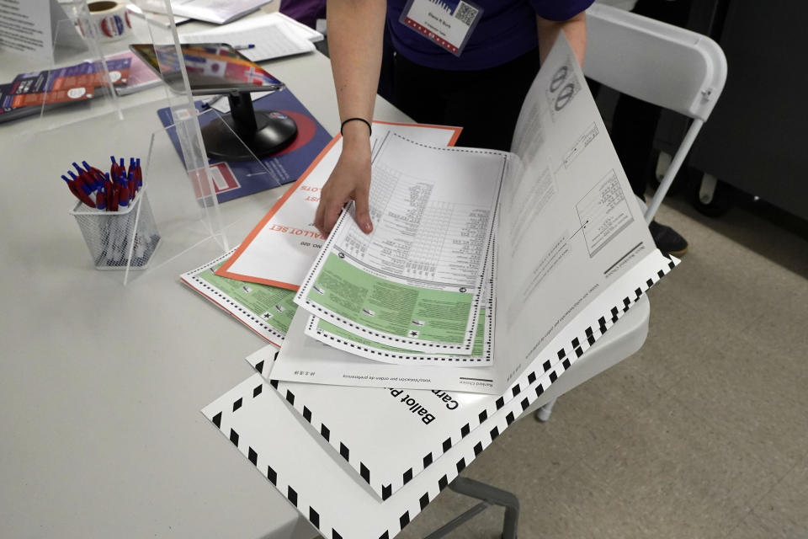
The wire mesh pen holder measures 9.5 cm across.
The tablet screen sits 114.3 cm from the camera.
The distance separating the tablet screen at 206,68 and the wire mesh pen holder at 119,234 is roughly 30.9 cm.
